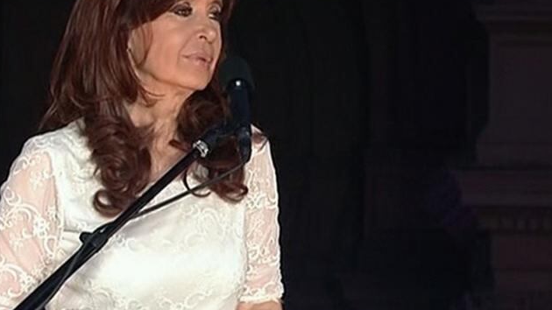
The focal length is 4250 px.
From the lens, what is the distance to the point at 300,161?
575 inches

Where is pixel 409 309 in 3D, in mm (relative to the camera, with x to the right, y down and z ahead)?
(437, 506, 13912)

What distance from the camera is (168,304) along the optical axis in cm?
552

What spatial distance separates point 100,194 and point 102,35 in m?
0.23

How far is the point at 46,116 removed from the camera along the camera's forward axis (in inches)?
227

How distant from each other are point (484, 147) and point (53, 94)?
5.60m

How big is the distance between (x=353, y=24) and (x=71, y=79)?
29.1ft

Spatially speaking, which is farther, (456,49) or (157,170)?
(456,49)

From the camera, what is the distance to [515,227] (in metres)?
11.2

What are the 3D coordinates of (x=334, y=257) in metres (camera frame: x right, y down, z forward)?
(0.20, 0.35, 14.57)

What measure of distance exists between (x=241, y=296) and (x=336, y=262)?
345 inches

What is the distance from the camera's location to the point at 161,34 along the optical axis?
18.1 ft

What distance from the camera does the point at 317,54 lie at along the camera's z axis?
47.9 ft

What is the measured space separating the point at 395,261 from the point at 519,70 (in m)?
2.85

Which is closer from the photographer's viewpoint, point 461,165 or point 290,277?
point 461,165

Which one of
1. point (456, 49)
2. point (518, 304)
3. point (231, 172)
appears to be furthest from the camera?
point (456, 49)

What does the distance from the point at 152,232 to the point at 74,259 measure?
79 centimetres

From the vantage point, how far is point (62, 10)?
14602 mm

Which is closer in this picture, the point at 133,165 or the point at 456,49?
the point at 133,165

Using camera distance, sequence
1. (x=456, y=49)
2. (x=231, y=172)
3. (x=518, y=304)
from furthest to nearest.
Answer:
(x=456, y=49)
(x=518, y=304)
(x=231, y=172)

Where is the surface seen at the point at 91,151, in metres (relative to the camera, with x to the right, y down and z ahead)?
(-0.24, -0.01, 5.61)

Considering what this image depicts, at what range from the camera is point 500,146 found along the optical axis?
11326 mm

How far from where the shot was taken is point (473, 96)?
1258 centimetres
